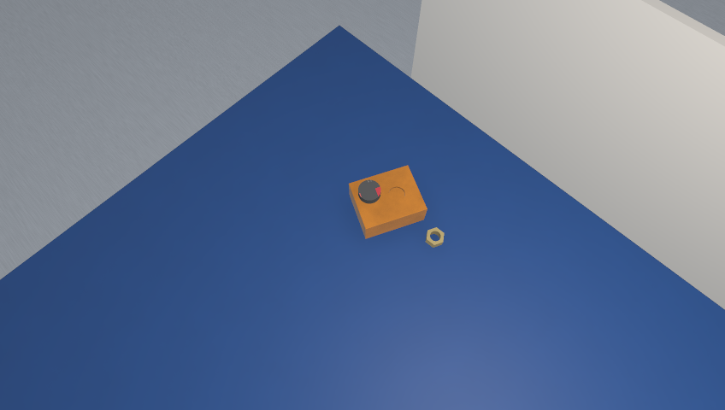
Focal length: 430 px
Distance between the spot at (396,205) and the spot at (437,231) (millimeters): 78 mm
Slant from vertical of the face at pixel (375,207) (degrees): 89 degrees
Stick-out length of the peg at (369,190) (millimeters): 12 mm
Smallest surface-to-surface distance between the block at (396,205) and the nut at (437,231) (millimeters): 22 mm
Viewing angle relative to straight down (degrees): 24 degrees
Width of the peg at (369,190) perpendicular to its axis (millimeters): 34 mm
